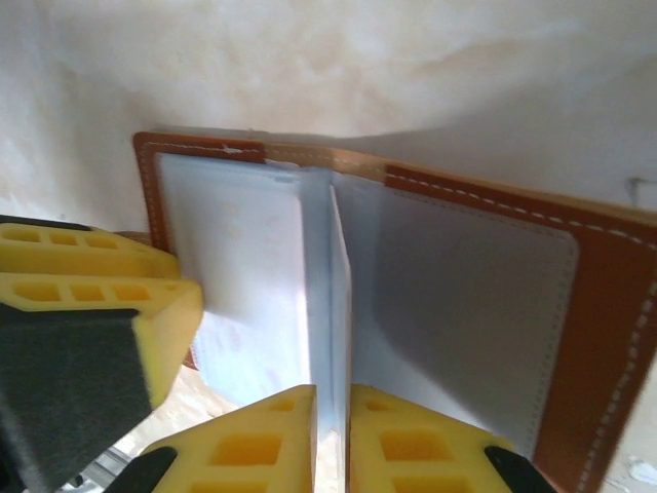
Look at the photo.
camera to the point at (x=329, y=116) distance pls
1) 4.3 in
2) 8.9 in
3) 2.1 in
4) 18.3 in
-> 1
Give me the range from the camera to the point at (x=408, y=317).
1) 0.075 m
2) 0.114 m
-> 2
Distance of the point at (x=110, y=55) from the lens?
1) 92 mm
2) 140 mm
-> 2
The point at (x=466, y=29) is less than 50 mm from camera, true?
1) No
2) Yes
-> 1
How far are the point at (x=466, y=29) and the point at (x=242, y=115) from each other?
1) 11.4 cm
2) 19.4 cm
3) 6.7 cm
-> 3
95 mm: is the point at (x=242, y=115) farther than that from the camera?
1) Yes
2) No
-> 1
